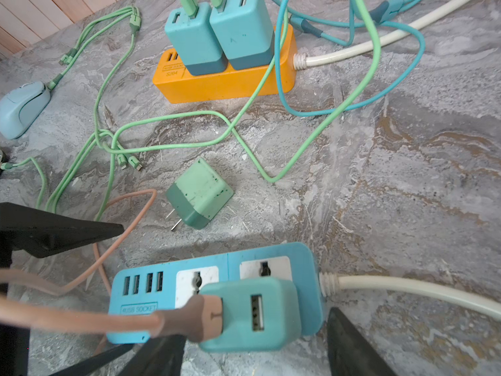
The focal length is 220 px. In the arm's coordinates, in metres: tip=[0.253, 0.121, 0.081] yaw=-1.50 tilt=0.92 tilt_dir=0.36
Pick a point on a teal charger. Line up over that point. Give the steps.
Teal charger: at (262, 315)
Spot straight below the gripper: (258, 321)
Gap right in the image ~ 0.002 m
Gap up in the image ~ 0.002 m
Image right, in the arm's axes = (cos(yaw), sin(yaw)) = (cos(-1.50), sin(-1.50)) = (0.071, -0.997)
Image up, in the arm's axes = (-sin(yaw), cos(yaw)) = (0.997, 0.071)
Move = gap right * image right + gap up * image up = 0.002 * (0.071, -0.997) + 0.002 * (0.997, 0.071) = (0.002, -0.002) m
New position = tip + move = (0.253, 0.121) + (0.002, -0.002) = (0.255, 0.119) m
Length of the move = sqrt(0.002**2 + (-0.002)**2) = 0.003 m
Lined up before the move (within 0.02 m)? 0.003 < 0.02, so yes
